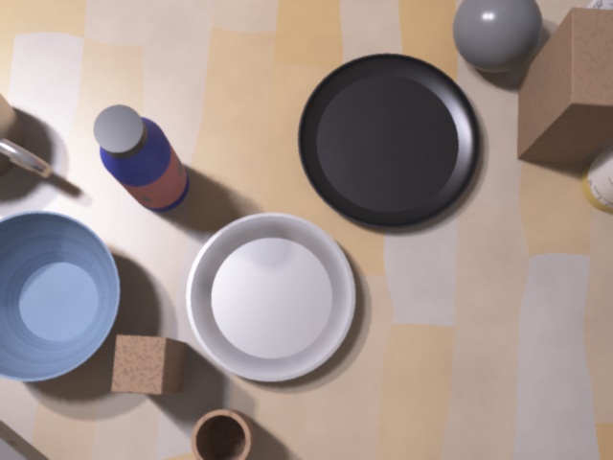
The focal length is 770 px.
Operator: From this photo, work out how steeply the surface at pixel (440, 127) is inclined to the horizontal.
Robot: 0 degrees
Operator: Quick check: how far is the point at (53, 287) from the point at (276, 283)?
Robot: 0.168 m
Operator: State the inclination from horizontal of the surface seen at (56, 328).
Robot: 0 degrees
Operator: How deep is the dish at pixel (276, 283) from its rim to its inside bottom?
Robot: 0.015 m
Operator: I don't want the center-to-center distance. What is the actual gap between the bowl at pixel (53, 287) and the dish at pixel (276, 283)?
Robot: 0.049 m
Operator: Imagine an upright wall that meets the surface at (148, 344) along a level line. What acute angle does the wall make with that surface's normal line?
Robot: 0 degrees
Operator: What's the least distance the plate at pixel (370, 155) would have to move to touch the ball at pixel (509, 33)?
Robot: 0.017 m
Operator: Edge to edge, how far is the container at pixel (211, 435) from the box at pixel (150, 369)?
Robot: 0.027 m
